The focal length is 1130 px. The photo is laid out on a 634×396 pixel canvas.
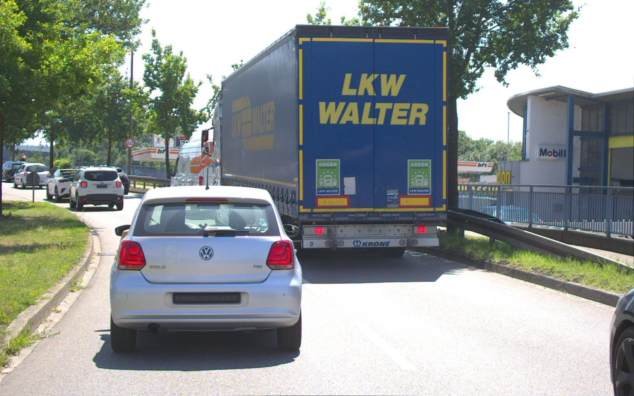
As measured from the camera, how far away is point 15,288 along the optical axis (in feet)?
44.8

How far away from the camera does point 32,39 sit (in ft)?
69.1

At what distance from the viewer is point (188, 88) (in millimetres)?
58472

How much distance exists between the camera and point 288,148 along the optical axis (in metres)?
20.6

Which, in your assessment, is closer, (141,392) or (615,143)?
(141,392)

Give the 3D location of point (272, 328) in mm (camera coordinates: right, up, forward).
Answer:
(-345, -1086, 9222)

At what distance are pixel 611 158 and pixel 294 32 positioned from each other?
3185 centimetres

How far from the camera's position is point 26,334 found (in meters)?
10.5

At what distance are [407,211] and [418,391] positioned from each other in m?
10.5

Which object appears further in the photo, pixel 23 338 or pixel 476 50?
pixel 476 50

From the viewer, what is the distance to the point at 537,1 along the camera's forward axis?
23184 millimetres

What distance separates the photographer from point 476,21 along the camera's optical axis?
2324cm

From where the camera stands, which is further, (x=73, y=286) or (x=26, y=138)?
(x=26, y=138)

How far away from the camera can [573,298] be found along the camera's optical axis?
14.6 metres

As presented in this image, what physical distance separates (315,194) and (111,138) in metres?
56.2

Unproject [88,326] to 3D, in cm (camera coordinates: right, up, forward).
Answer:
(-233, -135, 1165)

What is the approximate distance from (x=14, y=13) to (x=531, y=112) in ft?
127

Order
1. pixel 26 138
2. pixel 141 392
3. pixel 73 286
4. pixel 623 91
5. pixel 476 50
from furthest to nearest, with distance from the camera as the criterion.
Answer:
pixel 623 91, pixel 26 138, pixel 476 50, pixel 73 286, pixel 141 392

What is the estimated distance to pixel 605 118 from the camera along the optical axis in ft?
164

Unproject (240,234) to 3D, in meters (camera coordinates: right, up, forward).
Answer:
(-0.61, -0.33, 9.32)

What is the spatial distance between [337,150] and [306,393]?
10536 mm

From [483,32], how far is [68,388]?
16.8 metres

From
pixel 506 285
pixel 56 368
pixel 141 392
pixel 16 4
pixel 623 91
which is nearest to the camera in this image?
pixel 141 392
